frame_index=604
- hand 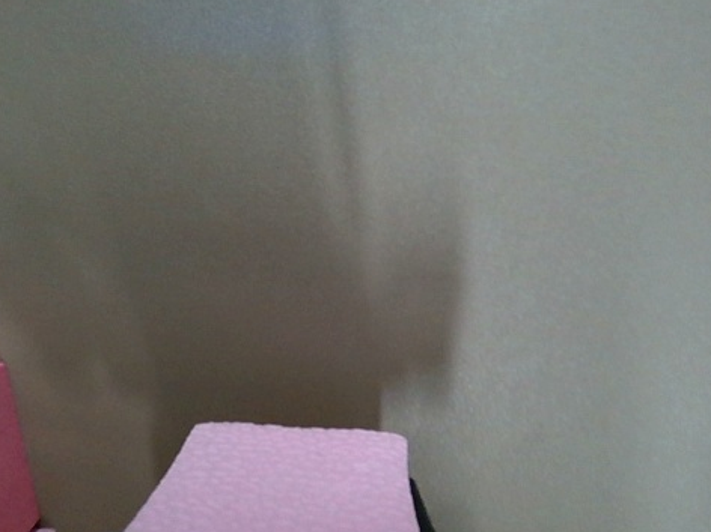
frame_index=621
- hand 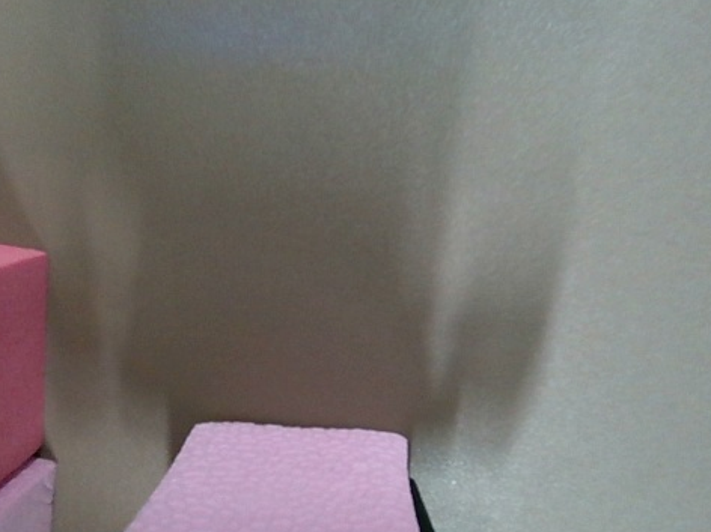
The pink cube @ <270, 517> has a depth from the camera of 0.113 m.
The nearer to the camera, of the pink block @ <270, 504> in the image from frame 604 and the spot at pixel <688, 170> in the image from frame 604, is the pink block @ <270, 504> in the image from frame 604.
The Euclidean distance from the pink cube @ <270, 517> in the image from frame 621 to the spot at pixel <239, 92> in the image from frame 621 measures 0.098 m.
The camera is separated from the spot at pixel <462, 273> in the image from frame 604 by 0.173 m.
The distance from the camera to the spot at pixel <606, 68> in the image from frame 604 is 0.162 m.
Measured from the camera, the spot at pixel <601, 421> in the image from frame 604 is 0.181 m away.
